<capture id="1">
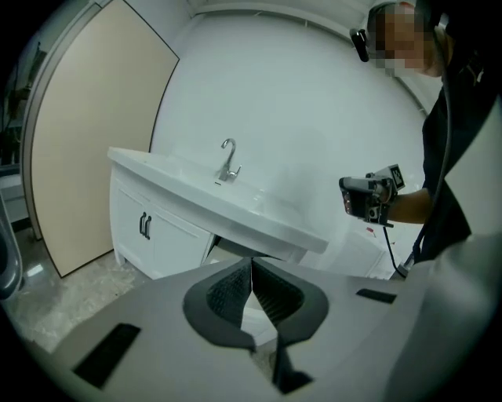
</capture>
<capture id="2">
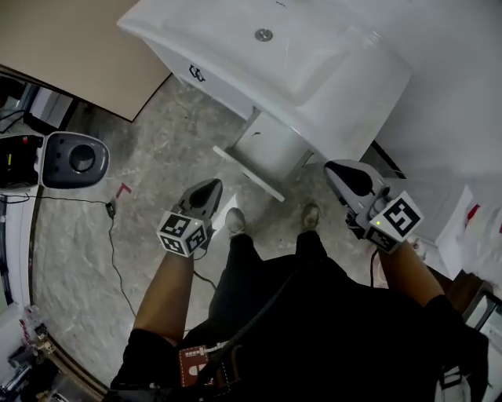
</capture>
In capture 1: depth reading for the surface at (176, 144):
0.805m
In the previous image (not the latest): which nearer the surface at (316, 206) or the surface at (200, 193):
the surface at (200, 193)
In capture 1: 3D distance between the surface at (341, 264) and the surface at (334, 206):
0.619m
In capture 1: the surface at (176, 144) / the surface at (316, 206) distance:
1.198m
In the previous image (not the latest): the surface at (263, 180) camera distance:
0.811m
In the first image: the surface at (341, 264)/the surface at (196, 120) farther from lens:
the surface at (341, 264)
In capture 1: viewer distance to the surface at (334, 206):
0.801m
